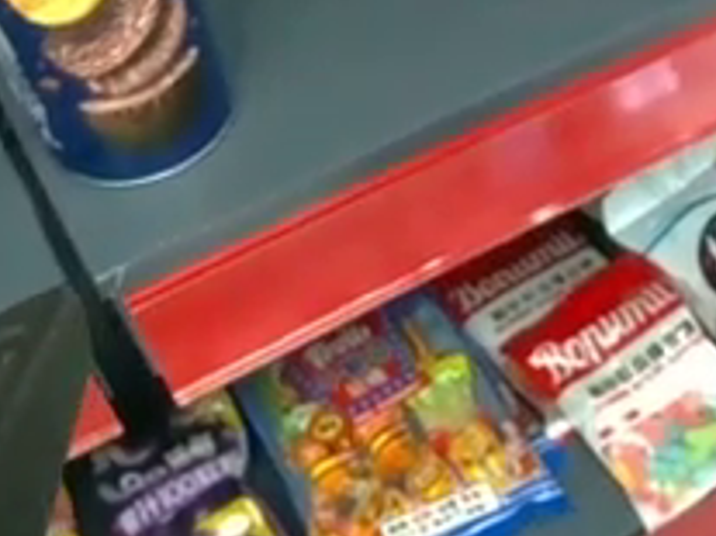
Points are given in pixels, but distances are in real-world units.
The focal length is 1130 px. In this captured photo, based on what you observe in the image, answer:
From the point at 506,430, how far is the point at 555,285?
0.126m

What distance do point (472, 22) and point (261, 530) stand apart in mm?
430

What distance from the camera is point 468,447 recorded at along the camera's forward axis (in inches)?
29.19

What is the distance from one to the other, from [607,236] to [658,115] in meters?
0.437

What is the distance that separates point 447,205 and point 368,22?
84mm

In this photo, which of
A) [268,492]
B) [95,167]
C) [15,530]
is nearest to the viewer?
[15,530]

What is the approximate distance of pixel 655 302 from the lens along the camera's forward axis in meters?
0.776

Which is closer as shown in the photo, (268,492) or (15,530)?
(15,530)

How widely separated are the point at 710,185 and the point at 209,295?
0.563m

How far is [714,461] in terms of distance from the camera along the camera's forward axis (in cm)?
73.4

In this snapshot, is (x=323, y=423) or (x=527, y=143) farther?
(x=323, y=423)

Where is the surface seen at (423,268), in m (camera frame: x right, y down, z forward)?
(0.023, 0.001, 0.386)

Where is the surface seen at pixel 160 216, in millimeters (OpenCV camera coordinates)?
(-62, -16, 374)

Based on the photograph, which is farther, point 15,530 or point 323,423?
point 323,423

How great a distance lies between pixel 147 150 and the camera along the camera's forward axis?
1.238 feet

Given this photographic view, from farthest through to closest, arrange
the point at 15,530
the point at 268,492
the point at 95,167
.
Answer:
the point at 268,492 → the point at 95,167 → the point at 15,530

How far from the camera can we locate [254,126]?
397 mm

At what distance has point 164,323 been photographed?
0.361 meters

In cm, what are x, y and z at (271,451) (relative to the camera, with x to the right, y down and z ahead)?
(-5.7, 12.5, 76.5)

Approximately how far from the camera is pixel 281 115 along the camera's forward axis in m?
0.397

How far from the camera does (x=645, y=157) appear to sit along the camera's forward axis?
406mm

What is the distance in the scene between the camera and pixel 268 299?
1.215 ft

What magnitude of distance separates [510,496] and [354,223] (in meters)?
0.393
